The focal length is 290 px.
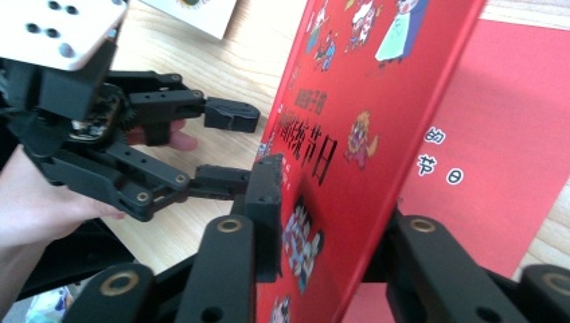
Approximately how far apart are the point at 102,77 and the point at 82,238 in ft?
1.33

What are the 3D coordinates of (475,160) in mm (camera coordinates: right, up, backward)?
(111, 0, -169)

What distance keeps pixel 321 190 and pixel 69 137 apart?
5.60 inches

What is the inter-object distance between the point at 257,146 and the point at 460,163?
14.6cm

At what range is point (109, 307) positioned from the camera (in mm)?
49

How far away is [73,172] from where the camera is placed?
15.1cm

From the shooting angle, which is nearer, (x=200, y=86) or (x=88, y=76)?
(x=88, y=76)

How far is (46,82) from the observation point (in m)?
0.13

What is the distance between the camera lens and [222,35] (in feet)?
0.80

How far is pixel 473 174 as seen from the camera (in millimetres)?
170

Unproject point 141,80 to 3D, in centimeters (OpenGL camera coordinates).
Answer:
(-9.8, 5.6, -20.1)

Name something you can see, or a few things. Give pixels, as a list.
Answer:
- cover [363, 101]

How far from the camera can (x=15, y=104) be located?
0.449ft

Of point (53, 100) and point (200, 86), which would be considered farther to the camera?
point (200, 86)

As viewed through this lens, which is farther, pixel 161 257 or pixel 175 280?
pixel 161 257

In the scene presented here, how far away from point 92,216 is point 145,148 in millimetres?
133

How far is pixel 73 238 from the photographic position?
16.99 inches

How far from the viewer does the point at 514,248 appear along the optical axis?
0.529ft
